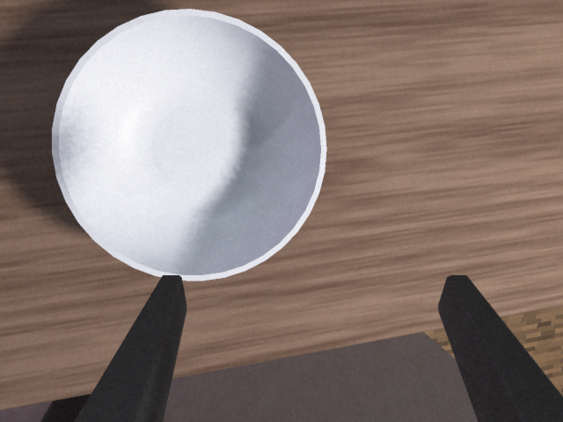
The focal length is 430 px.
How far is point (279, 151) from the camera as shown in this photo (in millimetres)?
253

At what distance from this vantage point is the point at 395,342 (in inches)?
28.17

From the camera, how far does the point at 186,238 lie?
248 mm

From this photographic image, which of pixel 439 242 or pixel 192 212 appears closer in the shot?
pixel 192 212

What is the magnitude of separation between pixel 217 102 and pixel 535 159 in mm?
218

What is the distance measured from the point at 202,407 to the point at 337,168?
0.458 meters

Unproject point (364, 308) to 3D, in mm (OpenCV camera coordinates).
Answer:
(56, 65, 292)

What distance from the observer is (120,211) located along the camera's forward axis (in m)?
0.237

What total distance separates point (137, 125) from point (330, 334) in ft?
0.589

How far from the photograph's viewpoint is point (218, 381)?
65.3 cm

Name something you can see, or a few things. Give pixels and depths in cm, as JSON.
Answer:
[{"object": "bowl", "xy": [189, 144], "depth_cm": 25.3}]

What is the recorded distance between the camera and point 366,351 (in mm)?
697

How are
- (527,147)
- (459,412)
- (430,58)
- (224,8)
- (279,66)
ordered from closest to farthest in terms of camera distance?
(279,66)
(224,8)
(430,58)
(527,147)
(459,412)

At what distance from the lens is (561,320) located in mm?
1084

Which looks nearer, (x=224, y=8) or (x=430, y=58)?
(x=224, y=8)

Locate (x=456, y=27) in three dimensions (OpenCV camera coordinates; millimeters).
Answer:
(111, -116, 275)

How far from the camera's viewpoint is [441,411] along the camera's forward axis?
53.2cm

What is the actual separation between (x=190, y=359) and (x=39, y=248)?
0.113m
